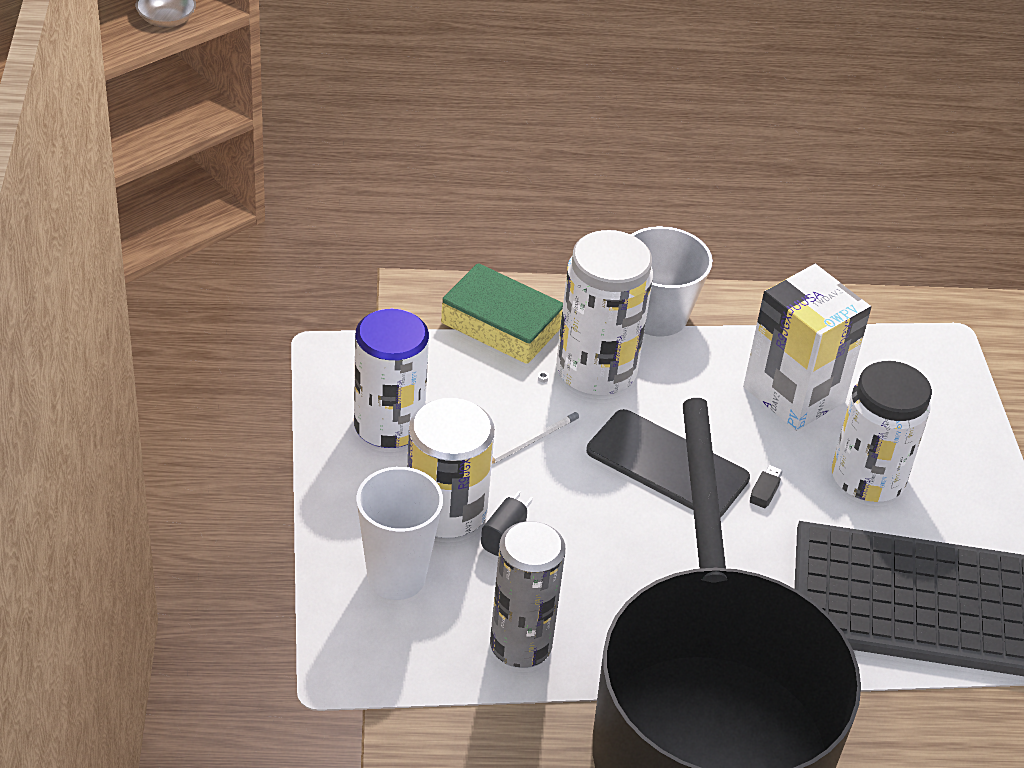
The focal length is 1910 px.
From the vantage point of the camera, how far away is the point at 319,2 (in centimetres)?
333.6

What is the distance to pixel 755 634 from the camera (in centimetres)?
158.3

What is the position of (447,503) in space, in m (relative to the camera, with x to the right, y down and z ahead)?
(-0.056, 0.104, 1.657)

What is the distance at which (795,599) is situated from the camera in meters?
1.534

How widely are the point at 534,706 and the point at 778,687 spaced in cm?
20.6

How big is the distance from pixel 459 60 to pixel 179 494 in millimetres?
1069

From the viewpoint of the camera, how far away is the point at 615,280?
1731mm

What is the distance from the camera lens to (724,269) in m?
2.906

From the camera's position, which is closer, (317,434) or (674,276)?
(317,434)

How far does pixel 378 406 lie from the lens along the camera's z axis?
1.725m

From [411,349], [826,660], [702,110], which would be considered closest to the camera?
[826,660]

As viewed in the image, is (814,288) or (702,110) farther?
(702,110)

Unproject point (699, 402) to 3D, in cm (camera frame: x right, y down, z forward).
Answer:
(16.0, 1.6, 163.3)

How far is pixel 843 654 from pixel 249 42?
1496mm

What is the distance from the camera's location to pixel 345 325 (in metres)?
2.760

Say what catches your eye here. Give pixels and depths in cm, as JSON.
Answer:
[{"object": "can", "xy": [454, 460], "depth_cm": 161.9}, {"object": "cup", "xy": [394, 548], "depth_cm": 158.1}]

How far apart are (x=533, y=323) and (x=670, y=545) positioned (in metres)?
0.277

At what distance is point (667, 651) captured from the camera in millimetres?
1601
